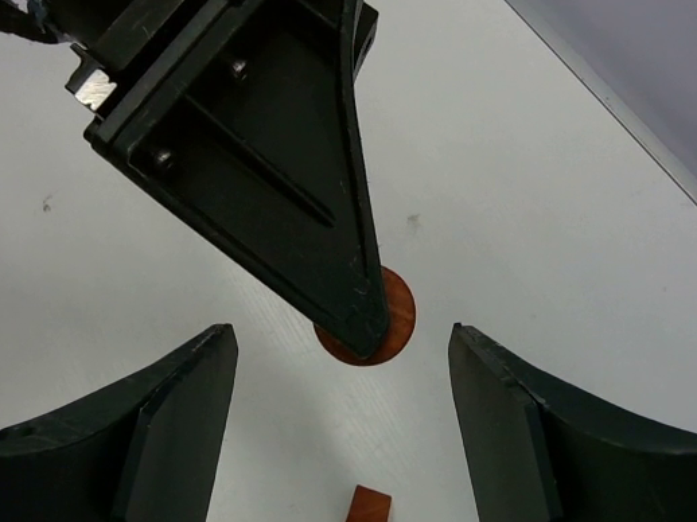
depth to the point at x=94, y=143 (metres)	0.124
direct distance the point at x=170, y=474–the point at x=250, y=147 (metres)	0.078
farther object (the point at x=233, y=230 | the point at x=428, y=158)	point at x=428, y=158
the point at x=513, y=308 depth estimate (metres)	0.483
point-to-point distance the point at x=233, y=230–the point at x=291, y=299 (metres)	0.024
depth of the point at x=250, y=147 (metres)	0.134
range to the point at x=170, y=474 (metres)	0.095
